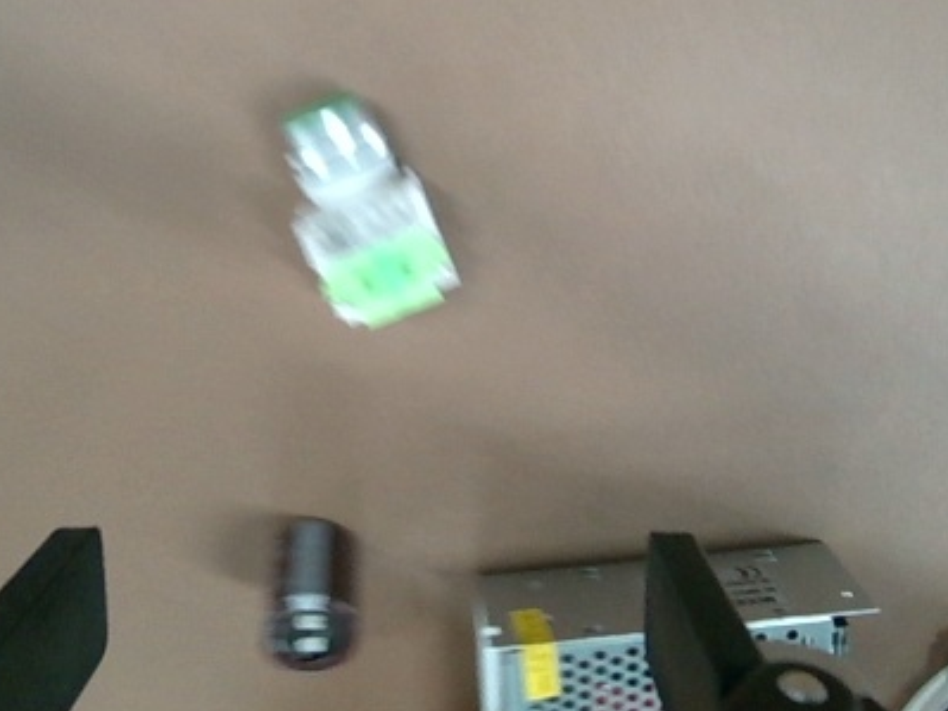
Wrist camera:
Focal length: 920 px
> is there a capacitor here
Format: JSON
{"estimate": true}
